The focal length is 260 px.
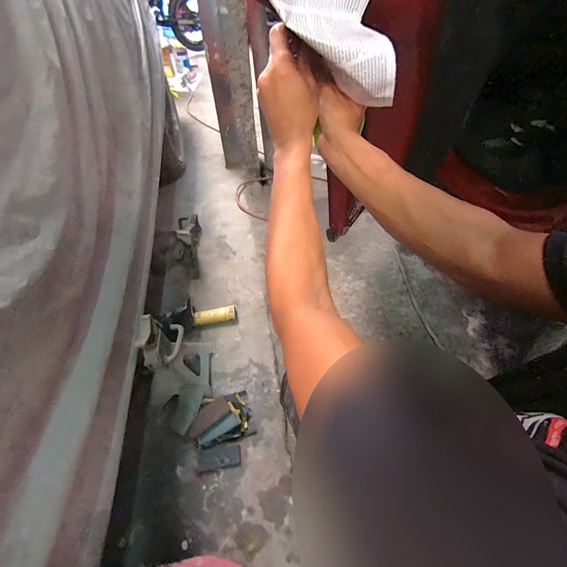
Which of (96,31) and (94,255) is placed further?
(96,31)

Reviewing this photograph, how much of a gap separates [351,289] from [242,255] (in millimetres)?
493

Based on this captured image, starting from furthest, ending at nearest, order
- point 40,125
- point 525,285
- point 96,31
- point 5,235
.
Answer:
point 96,31 > point 40,125 > point 5,235 > point 525,285

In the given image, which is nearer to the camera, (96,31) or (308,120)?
(308,120)

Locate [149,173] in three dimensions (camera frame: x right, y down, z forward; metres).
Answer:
(-0.472, -0.386, 0.906)

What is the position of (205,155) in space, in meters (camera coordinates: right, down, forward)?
(-0.533, -0.869, 1.751)

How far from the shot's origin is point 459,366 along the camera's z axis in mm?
868

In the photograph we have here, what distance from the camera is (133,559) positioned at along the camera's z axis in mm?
503

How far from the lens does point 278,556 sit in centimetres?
54.6

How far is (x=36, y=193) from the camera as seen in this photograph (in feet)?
1.35

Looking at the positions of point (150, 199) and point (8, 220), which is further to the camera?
point (150, 199)

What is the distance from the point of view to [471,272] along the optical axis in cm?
28.9

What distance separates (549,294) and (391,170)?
20.6 centimetres

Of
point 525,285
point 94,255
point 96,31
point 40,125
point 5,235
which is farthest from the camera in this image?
point 96,31

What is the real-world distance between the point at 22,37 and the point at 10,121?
0.20 m

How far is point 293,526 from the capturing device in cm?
59.3

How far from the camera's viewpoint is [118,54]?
848 millimetres

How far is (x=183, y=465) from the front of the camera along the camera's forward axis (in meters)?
0.66

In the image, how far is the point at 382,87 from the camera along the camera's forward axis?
0.29m

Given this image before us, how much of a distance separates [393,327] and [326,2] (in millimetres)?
905

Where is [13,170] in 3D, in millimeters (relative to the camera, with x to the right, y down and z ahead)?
(-404, -169, 385)

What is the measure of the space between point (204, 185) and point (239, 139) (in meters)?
0.35

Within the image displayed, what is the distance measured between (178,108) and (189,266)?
1875 mm
